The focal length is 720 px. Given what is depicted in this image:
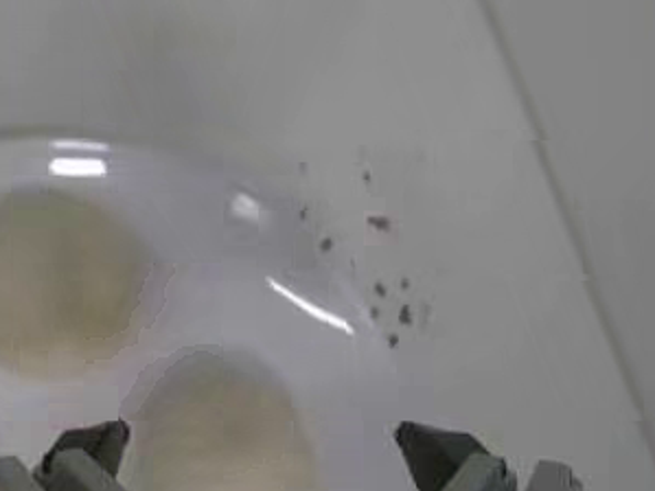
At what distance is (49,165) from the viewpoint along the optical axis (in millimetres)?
324

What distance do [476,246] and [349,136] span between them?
103 millimetres

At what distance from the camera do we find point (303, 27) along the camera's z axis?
0.457 meters

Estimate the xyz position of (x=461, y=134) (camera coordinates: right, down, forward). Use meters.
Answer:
(0.084, -0.071, 0.484)

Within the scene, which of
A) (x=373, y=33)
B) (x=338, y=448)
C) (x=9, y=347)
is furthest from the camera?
(x=373, y=33)

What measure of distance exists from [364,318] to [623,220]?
186 mm

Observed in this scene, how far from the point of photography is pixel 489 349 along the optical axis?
432mm

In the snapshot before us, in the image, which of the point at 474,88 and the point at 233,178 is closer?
the point at 233,178

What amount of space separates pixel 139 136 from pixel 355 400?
0.178 meters

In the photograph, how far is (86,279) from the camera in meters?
0.326

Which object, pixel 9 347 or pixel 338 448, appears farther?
pixel 338 448

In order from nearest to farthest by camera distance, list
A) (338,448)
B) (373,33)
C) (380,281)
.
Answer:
1. (338,448)
2. (380,281)
3. (373,33)

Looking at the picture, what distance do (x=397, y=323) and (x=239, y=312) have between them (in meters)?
0.097

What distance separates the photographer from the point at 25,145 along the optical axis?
320 millimetres

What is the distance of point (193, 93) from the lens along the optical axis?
40.1cm

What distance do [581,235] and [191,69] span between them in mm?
274

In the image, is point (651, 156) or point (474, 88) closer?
point (651, 156)

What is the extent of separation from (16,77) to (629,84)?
35.6 centimetres

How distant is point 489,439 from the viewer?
1.341 ft

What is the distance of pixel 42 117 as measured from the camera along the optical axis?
1.155 ft

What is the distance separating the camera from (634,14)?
0.455 meters

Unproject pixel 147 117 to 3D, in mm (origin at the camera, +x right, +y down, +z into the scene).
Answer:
(-98, -69, 381)

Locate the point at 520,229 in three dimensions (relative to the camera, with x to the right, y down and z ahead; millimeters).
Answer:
(120, -10, 476)
